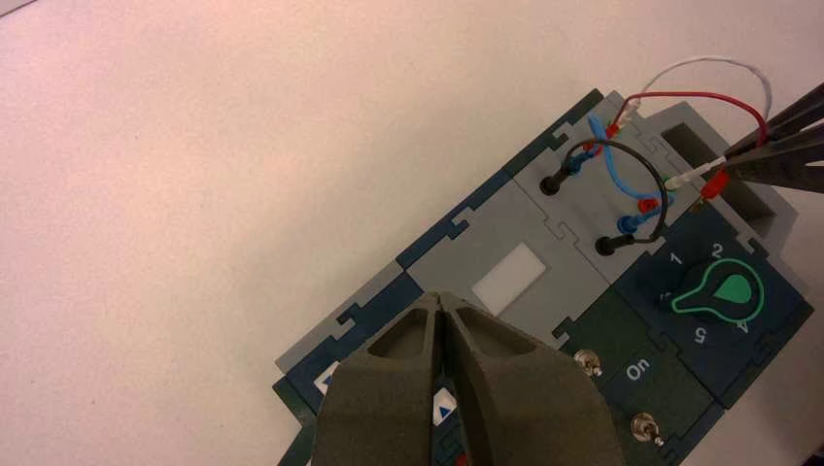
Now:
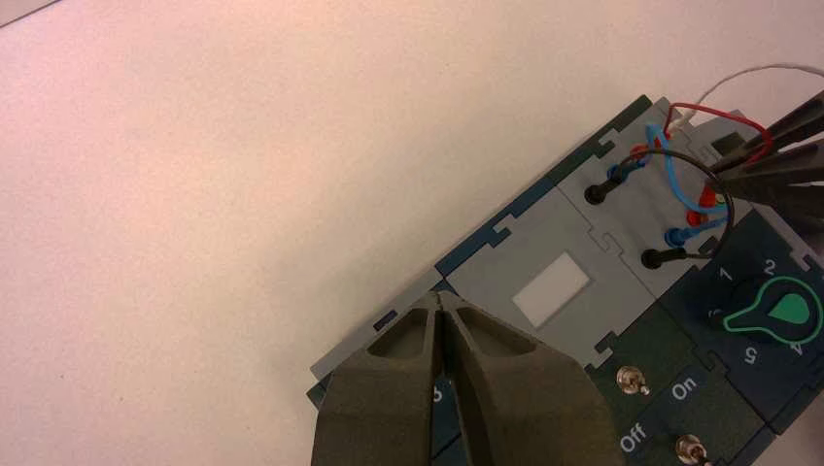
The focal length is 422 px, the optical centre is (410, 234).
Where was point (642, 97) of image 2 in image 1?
[594, 91]
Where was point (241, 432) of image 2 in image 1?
[214, 429]
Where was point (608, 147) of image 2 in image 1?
[562, 139]
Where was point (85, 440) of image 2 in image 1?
[56, 444]
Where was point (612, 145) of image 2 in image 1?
[566, 137]
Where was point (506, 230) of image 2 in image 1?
[465, 222]
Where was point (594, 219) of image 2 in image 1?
[549, 210]
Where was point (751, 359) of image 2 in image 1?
[701, 339]
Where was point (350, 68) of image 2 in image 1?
[315, 69]
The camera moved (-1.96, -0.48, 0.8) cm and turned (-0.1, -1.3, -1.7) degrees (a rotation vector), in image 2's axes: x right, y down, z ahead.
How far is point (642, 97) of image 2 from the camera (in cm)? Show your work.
In image 1: (594, 91)
Lens distortion: small
With the camera's turn undone = (594, 91) rotated by (0.1, 1.3, 1.7) degrees = (610, 94)
Disparity in x = 610 - 642 = -32 px
Pixels from centre = 610 - 410 = 200 px
Depth = (focal length * move right - pixels from centre * move ahead) / disparity = (422 * (-1.96) - 200 * 0.8) / (-32) = (-827.12 - 160) / (-32) = -987.12 / (-32) = 30.8 cm
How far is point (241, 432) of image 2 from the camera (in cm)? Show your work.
In image 1: (214, 429)
Lens distortion: small
With the camera's turn undone = (214, 429) rotated by (0.1, 1.3, 1.7) degrees = (220, 420)
Disparity in x = 220 - 241 = -21 px
Pixels from centre = 220 - 410 = -190 px
Depth = (focal length * move right - pixels from centre * move ahead) / disparity = (422 * (-1.96) - (-190) * 0.8) / (-21) = (-827.12 - (-152)) / (-21) = -675.12 / (-21) = 32.1 cm
